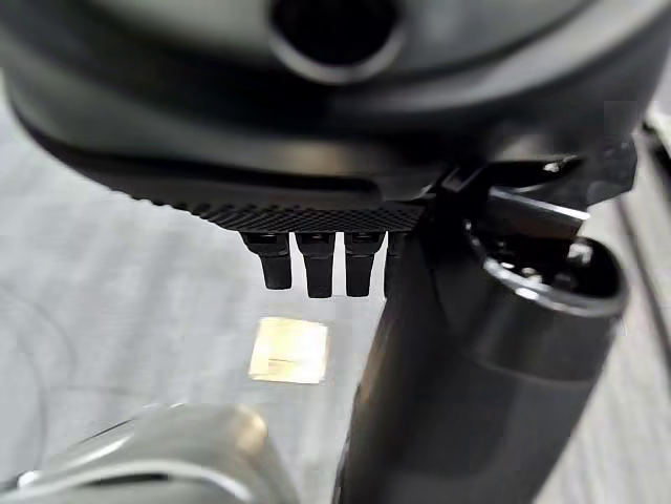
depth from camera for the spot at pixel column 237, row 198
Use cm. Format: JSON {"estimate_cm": 6.9}
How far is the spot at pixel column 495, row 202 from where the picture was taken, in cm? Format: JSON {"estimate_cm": 6.2}
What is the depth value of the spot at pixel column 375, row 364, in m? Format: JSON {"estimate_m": 0.091}
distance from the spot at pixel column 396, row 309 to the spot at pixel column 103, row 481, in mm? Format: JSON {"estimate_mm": 243}
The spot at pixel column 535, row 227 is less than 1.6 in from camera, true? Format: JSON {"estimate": false}
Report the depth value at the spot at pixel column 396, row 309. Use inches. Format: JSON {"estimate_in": 3.2}
